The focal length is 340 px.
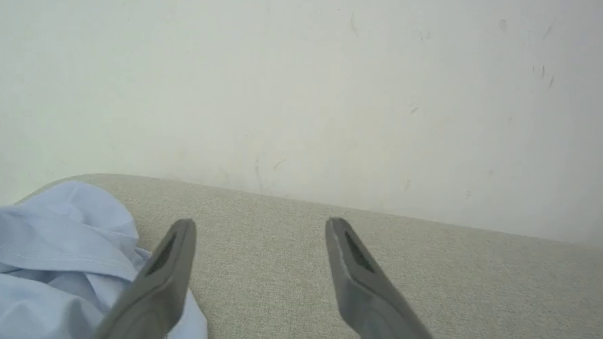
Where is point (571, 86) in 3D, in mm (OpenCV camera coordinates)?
(393, -122, 515)

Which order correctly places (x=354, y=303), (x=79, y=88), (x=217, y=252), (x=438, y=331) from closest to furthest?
(x=354, y=303), (x=438, y=331), (x=217, y=252), (x=79, y=88)

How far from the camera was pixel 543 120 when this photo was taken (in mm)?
540

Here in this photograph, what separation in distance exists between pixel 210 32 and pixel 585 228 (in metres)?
0.726

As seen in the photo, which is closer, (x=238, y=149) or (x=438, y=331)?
(x=438, y=331)

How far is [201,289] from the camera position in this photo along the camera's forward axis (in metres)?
0.279

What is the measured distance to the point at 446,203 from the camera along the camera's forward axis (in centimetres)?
61.6

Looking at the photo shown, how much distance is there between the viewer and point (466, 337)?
0.277 meters

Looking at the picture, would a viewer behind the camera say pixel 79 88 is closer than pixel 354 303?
No

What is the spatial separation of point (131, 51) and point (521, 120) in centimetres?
62.8

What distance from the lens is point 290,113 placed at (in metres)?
0.562

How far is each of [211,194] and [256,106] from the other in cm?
18.3

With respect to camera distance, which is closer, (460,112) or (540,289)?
(540,289)

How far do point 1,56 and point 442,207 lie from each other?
2.731 feet

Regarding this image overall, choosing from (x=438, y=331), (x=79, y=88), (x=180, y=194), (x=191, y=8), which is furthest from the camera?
(x=79, y=88)

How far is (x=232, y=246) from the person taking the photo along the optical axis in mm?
341

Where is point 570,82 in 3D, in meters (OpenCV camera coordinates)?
(0.390, -0.127, 0.512)

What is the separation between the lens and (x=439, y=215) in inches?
24.64

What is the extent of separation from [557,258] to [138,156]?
2.198 ft

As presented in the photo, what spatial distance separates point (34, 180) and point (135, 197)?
43.0 cm

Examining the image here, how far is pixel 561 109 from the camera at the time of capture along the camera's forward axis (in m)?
0.531

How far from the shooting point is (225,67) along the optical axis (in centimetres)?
53.5

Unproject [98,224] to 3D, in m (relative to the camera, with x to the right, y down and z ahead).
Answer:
(-0.186, 0.050, 0.288)
